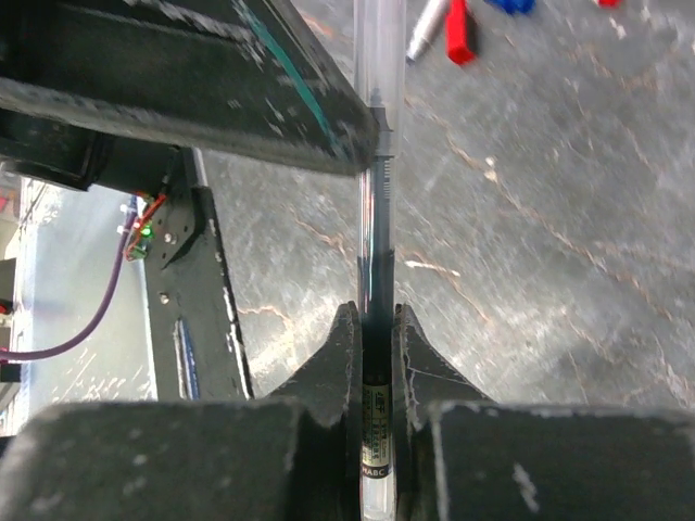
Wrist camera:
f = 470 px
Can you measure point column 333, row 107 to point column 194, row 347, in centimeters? 32.0 cm
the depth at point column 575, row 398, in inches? 6.8 in
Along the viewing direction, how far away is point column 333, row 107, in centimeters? 10.4 cm
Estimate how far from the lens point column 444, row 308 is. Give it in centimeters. 22.3 cm
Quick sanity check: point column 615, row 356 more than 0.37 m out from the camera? no
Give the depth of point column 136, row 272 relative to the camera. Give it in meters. 0.490 m
